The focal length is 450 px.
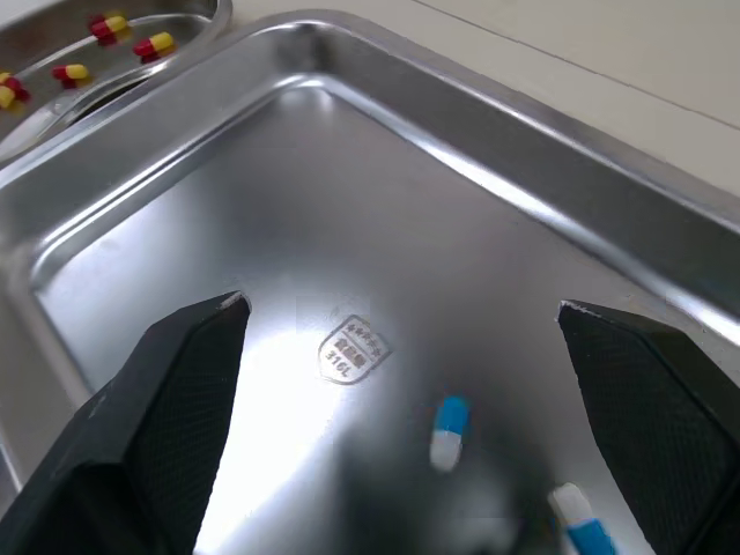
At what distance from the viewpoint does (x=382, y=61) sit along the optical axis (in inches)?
7.94

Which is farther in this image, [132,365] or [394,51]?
[394,51]

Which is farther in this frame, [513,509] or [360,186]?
[360,186]

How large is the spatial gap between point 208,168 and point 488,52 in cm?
15.2

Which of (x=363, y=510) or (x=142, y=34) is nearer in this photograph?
(x=363, y=510)

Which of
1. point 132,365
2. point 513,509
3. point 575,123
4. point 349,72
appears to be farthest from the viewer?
point 349,72

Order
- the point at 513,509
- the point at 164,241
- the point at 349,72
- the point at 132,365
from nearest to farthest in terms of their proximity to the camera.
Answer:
the point at 132,365 < the point at 513,509 < the point at 164,241 < the point at 349,72

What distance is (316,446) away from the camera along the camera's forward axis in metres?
0.137

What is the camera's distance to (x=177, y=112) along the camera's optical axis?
208 millimetres

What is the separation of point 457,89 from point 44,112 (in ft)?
0.736

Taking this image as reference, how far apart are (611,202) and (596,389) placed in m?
0.089

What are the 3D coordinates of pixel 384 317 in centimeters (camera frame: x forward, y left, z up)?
(16.0, -0.5, -1.3)

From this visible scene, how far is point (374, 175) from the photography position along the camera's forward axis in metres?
0.196

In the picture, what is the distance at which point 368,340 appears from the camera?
0.510 ft

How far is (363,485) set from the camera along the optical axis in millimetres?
130

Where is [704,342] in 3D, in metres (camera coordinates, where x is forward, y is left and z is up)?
(0.140, -0.105, -0.019)

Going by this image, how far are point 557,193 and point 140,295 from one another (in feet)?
0.537

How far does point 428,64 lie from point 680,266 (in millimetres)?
121

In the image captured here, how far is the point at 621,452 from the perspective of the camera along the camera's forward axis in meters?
0.077

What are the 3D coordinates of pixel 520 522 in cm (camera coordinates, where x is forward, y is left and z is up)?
(11.8, -3.9, -6.3)

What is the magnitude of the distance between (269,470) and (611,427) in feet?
0.312

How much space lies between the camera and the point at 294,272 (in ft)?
0.571

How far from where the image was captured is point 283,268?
175mm
